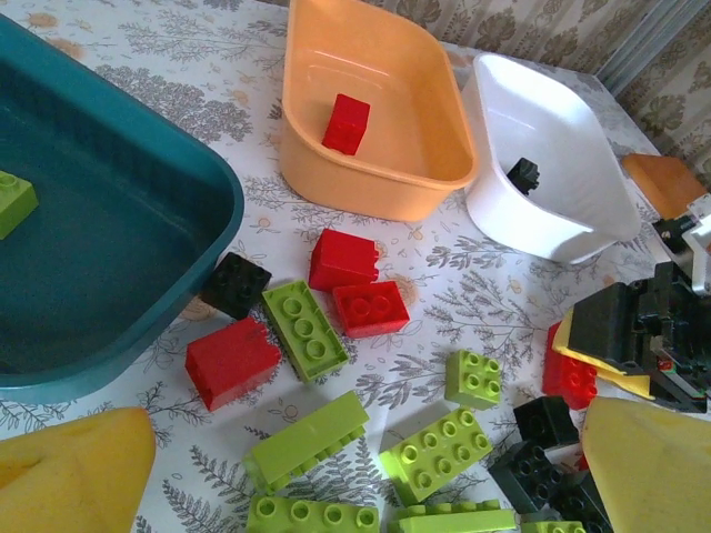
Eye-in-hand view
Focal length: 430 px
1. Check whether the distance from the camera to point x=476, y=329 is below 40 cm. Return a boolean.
True
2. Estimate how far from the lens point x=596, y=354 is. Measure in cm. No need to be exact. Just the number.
28
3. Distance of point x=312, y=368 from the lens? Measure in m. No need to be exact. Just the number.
0.27
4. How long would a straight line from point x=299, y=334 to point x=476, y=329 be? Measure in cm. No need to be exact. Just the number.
15
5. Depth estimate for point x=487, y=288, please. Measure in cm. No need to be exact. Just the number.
37
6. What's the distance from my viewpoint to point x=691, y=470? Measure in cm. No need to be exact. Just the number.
6
